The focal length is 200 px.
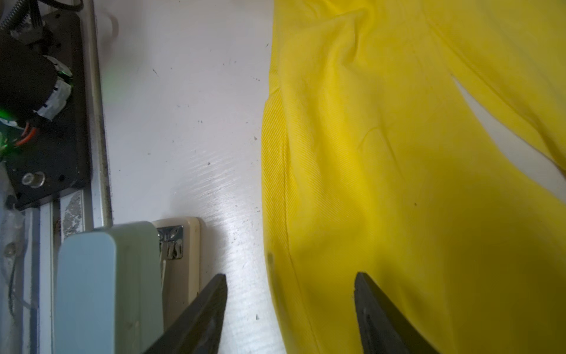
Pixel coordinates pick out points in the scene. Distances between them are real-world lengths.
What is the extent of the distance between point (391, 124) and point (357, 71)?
49 mm

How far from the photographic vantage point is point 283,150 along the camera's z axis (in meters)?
0.152

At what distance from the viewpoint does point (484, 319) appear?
0.115 m

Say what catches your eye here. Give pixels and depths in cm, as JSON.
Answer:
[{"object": "stapler", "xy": [107, 288], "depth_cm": 9.1}]

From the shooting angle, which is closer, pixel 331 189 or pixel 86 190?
pixel 331 189

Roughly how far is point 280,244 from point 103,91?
22.9 cm

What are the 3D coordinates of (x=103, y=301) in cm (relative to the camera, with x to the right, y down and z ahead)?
(-8.5, 5.5, 9.0)

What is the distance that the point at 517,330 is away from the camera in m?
0.112

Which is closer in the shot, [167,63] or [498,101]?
[498,101]

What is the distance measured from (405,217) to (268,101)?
12.7 cm

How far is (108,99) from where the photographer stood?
19.8 centimetres

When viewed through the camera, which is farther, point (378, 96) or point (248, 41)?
point (248, 41)

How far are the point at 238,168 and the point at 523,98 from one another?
0.208 m

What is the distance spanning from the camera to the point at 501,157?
13.6 cm

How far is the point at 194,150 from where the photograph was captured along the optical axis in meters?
0.172

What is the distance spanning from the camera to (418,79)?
0.512ft

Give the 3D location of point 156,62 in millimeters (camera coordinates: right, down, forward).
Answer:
(-134, -103, 200)

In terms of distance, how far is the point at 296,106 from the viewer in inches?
5.81
